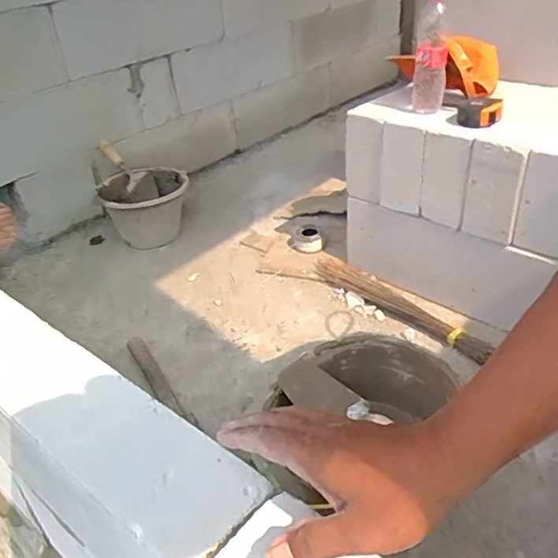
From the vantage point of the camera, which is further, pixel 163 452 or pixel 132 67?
pixel 132 67

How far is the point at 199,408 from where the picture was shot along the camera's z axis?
1025mm

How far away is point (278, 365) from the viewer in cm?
113.0

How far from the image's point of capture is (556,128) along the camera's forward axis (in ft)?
3.977

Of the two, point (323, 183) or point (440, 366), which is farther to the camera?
point (323, 183)

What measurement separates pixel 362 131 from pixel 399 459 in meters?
0.973

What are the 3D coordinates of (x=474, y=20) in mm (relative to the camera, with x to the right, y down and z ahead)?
(420, -556, 1176)

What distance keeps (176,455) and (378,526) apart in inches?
8.22

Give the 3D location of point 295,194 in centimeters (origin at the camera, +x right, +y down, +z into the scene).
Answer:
(5.4, -28.4, 182.7)

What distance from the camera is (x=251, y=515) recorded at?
0.420m

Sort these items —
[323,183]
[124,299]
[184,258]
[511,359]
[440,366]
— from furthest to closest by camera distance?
[323,183]
[184,258]
[124,299]
[440,366]
[511,359]

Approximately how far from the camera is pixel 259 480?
44.6 centimetres

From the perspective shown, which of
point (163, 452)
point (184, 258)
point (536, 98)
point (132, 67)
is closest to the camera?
point (163, 452)

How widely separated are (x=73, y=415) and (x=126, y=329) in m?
0.762

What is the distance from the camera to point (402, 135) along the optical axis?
1.139 m

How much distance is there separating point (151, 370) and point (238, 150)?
4.313ft

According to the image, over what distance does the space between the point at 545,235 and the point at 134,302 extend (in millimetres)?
931

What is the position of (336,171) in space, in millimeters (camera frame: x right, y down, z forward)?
(205, -387, 1963)

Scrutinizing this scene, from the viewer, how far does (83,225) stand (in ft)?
5.640

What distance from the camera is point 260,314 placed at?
128.4 cm

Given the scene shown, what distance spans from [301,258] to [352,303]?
226 millimetres

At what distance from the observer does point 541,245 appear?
103.7 centimetres

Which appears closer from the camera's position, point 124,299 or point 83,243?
point 124,299
